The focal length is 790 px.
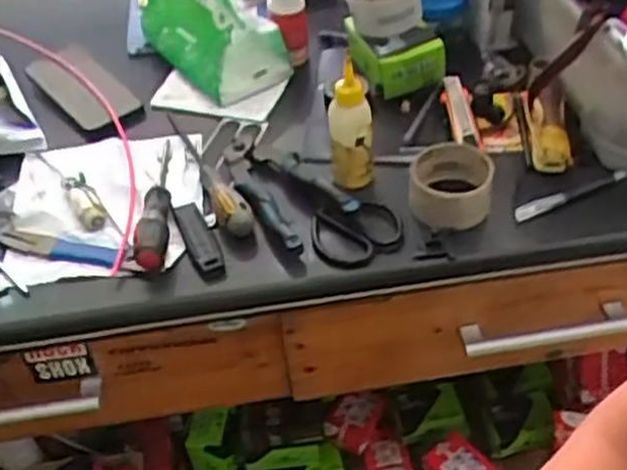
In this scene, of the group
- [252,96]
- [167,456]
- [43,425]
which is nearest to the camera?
[43,425]

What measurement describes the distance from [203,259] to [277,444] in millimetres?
679

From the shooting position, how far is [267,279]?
757 millimetres

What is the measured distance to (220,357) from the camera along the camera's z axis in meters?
0.845

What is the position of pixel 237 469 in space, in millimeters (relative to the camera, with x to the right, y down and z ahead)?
(-131, 407, 1373)

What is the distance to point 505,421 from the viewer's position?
1.371 m

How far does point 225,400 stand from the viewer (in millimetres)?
907

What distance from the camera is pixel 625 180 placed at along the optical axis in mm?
835

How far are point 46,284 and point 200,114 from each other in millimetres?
284

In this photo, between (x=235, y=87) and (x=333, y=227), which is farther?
(x=235, y=87)

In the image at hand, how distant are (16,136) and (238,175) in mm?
259

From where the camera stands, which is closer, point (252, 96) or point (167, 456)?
point (252, 96)

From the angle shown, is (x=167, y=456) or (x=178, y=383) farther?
(x=167, y=456)

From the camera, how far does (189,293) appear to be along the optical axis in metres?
0.746

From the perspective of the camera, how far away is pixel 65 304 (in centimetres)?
74.8

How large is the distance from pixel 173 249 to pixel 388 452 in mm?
776

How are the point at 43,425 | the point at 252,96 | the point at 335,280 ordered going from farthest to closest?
the point at 252,96 > the point at 43,425 > the point at 335,280

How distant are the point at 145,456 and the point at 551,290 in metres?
0.707

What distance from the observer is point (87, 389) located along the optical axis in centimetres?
83.6

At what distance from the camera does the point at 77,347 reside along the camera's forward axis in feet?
2.562

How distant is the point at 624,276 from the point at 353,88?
13.98 inches

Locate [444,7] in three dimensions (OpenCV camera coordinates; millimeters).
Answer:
(168, -290, 1013)

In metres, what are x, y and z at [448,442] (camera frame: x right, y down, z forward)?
(0.234, 0.358, 1.352)
